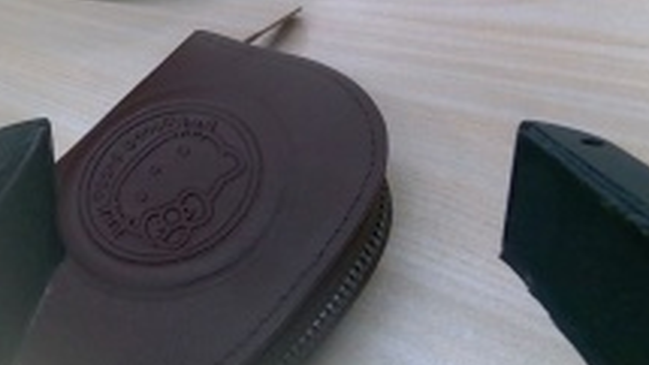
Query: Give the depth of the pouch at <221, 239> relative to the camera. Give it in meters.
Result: 0.152
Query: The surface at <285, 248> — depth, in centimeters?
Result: 14.8
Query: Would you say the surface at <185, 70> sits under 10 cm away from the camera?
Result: nope
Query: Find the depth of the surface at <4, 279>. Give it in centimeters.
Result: 7.5
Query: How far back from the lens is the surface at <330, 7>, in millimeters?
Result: 226
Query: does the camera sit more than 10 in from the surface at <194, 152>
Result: nope
